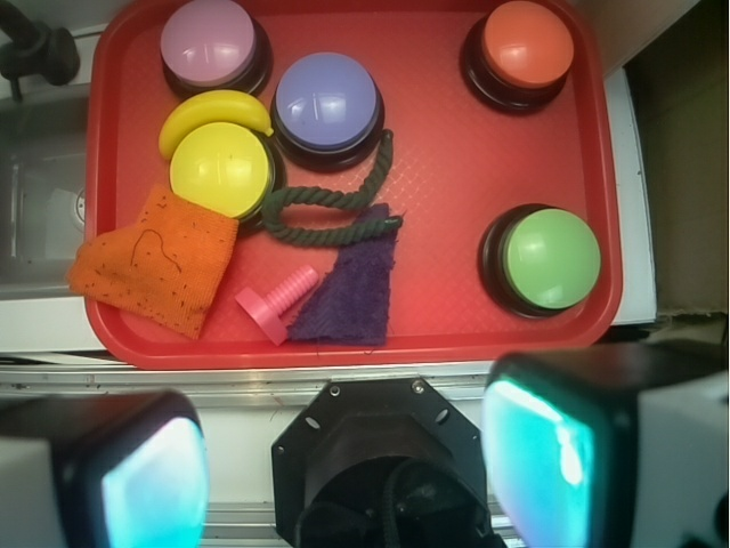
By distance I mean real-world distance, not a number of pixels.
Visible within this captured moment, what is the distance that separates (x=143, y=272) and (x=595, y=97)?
1.207ft

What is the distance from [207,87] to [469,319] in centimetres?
25.9

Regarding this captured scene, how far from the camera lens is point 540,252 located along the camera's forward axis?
25.3 centimetres

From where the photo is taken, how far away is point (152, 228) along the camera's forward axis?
252mm

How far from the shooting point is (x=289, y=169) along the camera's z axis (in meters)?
0.288

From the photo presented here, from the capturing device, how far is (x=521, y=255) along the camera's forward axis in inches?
10.00

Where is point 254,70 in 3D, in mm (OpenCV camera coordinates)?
(-68, -155, 272)

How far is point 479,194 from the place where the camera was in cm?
28.7

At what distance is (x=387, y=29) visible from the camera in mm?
292

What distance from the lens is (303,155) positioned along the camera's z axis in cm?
27.5

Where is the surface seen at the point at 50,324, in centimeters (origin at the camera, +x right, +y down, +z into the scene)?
(-23.7, 3.6, 28.5)

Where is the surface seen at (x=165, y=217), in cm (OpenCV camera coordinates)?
(-12.5, -4.3, 25.7)

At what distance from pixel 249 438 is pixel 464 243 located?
219mm

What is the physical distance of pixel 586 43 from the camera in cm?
28.4

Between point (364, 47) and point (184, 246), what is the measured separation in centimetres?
20.7

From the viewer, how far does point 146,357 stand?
0.274m

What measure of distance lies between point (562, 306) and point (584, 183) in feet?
0.356

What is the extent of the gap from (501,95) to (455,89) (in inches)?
1.39
